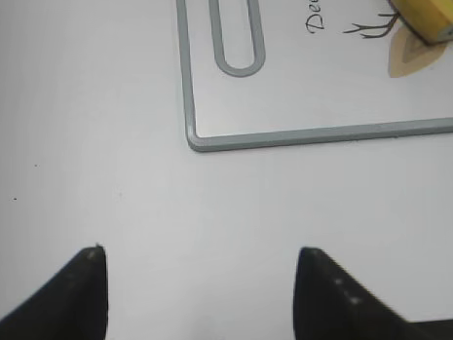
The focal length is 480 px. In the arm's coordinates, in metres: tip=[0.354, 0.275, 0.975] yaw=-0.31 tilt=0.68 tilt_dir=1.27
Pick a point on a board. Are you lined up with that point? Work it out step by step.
Board: pixel (285, 102)
Where the gripper would land if lowered straight down: (193, 306)
Error right in the picture ≈ 0.070 m
Error up in the picture ≈ 0.153 m
Picture right, in the arm's axes = (cos(yaw), sin(yaw)) = (cos(-0.31), sin(-0.31)) = (0.952, -0.305)
Picture up, in the arm's axes = (-sin(yaw), cos(yaw)) = (0.305, 0.952)
Move = error right × picture right + error up × picture up = 0.070 × (0.952, -0.305) + 0.153 × (0.305, 0.952) = (0.113, 0.124) m
Goal = tip + move = (0.354, 0.275) + (0.113, 0.124) = (0.467, 0.399) m
Distance to move = √(0.113² + 0.124²) = 0.168 m
Lined up (within 0.02 m)? 0.168 ≥ 0.02, so no
